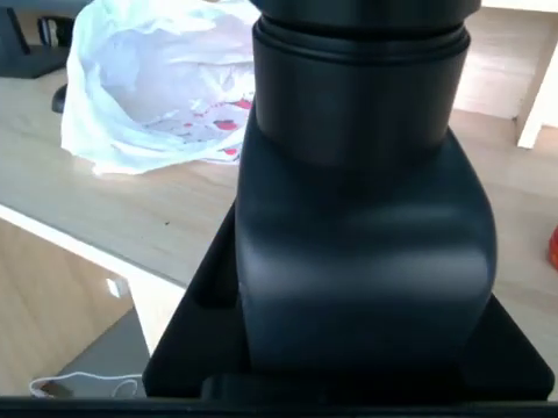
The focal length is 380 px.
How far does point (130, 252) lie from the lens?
327 mm

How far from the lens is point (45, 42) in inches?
32.90

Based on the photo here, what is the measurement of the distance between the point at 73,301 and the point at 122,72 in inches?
35.99

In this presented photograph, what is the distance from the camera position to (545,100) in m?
0.446

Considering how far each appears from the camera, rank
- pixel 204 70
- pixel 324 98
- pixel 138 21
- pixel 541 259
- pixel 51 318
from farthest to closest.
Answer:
pixel 51 318
pixel 204 70
pixel 138 21
pixel 541 259
pixel 324 98

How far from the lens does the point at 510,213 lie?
0.360 meters

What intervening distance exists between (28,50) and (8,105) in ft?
0.887

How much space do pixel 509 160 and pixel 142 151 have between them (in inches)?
16.79

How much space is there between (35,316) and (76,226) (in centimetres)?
97.0

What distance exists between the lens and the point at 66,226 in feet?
1.165

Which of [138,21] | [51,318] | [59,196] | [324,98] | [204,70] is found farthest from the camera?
[51,318]

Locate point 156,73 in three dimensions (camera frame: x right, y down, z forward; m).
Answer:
(-0.187, -0.209, 0.600)

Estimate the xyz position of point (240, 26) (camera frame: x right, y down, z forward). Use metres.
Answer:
(-0.052, -0.252, 0.529)

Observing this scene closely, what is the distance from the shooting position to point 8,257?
1.016 metres

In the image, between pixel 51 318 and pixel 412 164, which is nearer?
pixel 412 164

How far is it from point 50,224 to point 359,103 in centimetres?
37.5

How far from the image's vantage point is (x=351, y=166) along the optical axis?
6.0 centimetres

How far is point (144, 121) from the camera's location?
532mm

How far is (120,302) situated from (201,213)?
1.142m

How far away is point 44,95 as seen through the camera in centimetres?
64.8

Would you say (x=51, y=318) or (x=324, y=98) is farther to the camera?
(x=51, y=318)

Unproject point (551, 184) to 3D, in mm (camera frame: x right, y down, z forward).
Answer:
(296, -27, 399)

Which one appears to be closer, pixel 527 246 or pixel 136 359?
pixel 527 246
